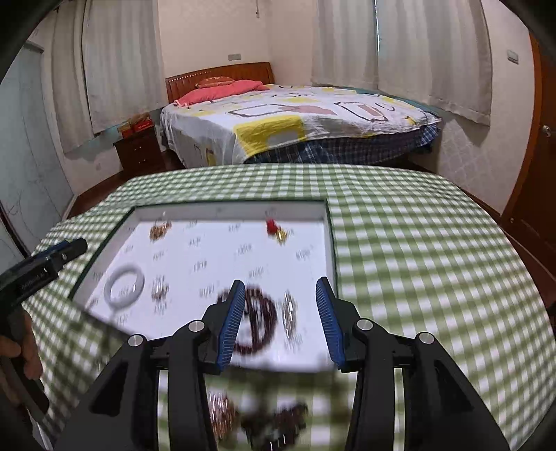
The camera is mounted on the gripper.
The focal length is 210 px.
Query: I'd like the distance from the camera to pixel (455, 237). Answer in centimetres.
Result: ~25.3 centimetres
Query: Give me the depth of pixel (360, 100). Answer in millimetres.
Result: ~1003 millimetres
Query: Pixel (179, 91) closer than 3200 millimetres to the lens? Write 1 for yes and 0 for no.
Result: 1
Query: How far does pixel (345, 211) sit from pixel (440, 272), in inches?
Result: ~6.6 inches
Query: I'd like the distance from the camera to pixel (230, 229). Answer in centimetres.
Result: ~29.9 centimetres
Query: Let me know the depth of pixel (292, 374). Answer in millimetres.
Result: ~152 millimetres
